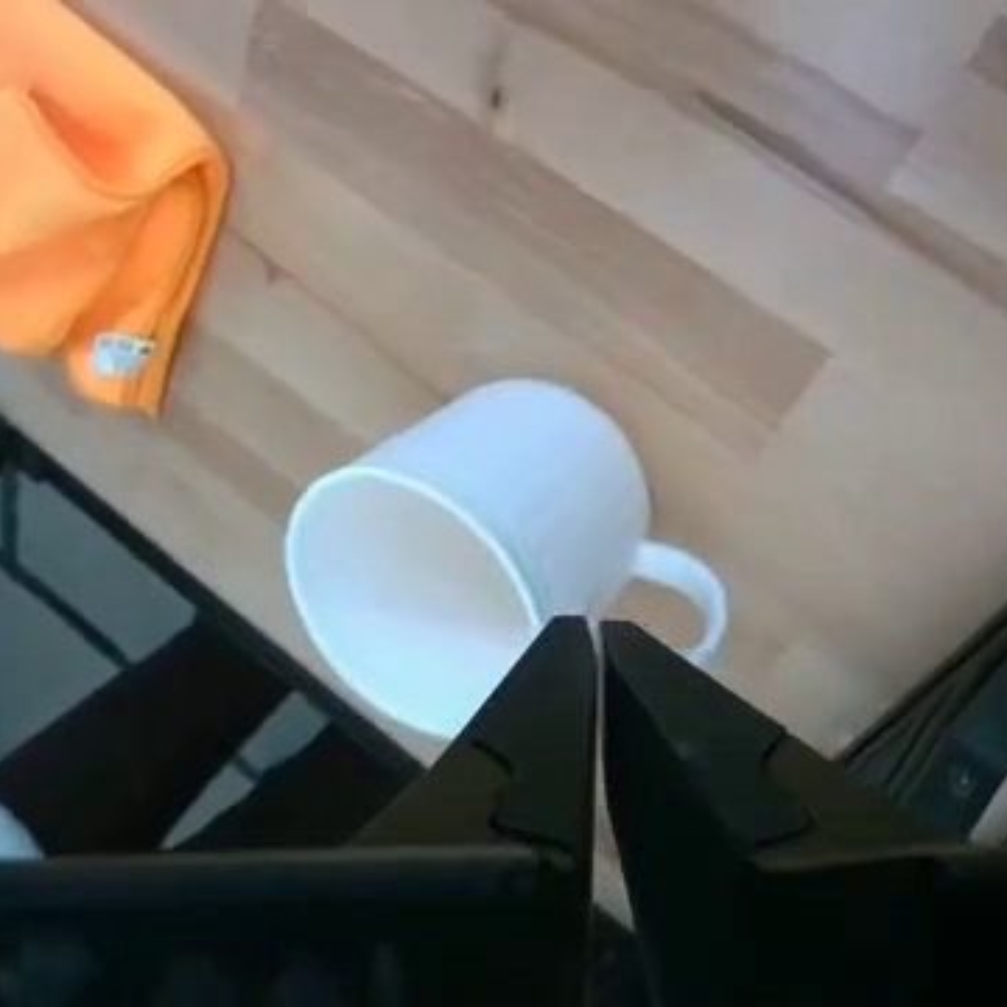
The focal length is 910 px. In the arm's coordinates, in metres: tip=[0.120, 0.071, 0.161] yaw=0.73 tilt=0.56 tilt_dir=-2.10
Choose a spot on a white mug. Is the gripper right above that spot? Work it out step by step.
White mug: at (510, 555)
Spot straight below the gripper: (906, 290)
Gap right in the picture ≈ -0.064 m
Gap up in the picture ≈ -0.052 m
Picture right, in the arm's axes = (cos(yaw), sin(yaw)) = (cos(0.73), sin(0.73)) = (0.745, 0.667)
Picture up, in the arm's axes = (-sin(yaw), cos(yaw)) = (-0.667, 0.745)
Move = gap right × picture right + gap up × picture up = -0.064 × (0.745, 0.667) + (-0.052) × (-0.667, 0.745) = (-0.013, -0.081) m
Target = tip + move = (0.120, 0.071) + (-0.013, -0.081) = (0.107, -0.010) m
Length of the move = √((-0.013)² + (-0.081)²) = 0.082 m
Lined up (within 0.02 m)? 0.082 ≥ 0.02, so no
